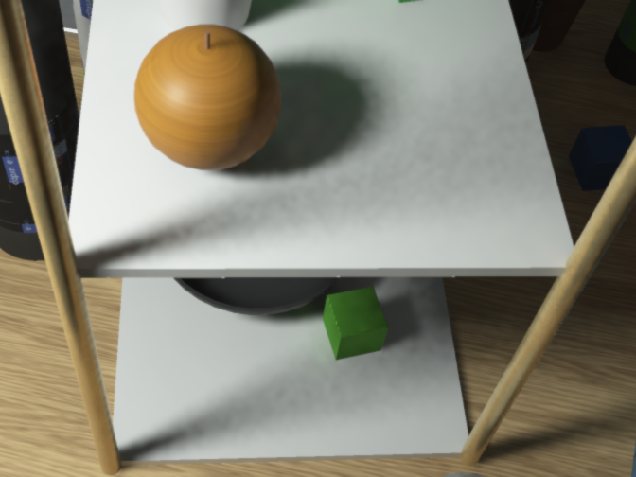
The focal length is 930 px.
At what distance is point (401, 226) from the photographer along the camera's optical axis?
488 millimetres

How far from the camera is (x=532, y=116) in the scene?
543mm

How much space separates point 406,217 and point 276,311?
229 mm

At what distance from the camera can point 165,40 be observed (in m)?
0.46

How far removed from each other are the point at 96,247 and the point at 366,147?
15.8 centimetres

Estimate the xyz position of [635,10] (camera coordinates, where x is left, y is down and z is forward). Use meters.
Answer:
(-0.301, -0.216, 0.885)

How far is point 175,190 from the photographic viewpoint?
48.8 centimetres

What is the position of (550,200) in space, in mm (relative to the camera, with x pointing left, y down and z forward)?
(-127, -21, 508)

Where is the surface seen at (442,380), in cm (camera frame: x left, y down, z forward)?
(-9.6, 11.0, 71.9)

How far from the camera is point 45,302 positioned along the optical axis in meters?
0.74

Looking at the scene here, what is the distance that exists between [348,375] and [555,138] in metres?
0.33

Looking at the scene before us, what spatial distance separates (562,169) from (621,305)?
0.483 feet

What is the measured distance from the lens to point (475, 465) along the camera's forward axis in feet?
2.27

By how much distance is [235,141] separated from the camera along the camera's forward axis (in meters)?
0.46

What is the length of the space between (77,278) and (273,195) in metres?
0.11

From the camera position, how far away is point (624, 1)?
101.3cm

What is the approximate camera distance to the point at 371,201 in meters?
0.50

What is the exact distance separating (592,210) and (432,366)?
233 millimetres
